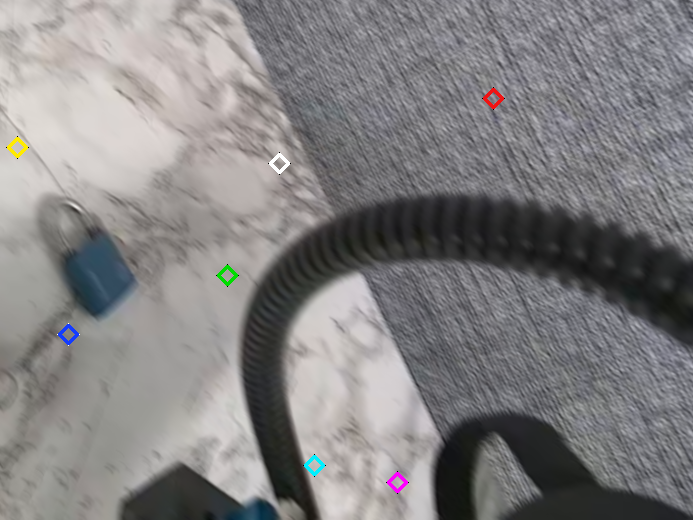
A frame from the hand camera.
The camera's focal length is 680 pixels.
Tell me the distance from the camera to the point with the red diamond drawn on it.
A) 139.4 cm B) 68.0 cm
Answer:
B
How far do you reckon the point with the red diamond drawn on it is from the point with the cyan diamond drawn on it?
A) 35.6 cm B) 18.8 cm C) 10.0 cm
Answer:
A
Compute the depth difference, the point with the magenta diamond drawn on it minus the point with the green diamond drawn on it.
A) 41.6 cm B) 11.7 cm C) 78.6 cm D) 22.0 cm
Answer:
B
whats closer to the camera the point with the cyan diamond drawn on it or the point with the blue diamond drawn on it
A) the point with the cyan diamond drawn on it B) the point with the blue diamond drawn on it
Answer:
B
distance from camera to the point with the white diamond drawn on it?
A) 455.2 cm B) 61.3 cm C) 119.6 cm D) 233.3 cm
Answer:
B
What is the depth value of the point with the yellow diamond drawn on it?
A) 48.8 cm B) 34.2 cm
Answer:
B
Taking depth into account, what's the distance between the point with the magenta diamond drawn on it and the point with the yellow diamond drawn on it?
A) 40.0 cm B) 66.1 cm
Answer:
A
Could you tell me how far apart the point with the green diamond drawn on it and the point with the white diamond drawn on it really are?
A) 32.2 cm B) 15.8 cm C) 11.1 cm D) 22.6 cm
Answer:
B
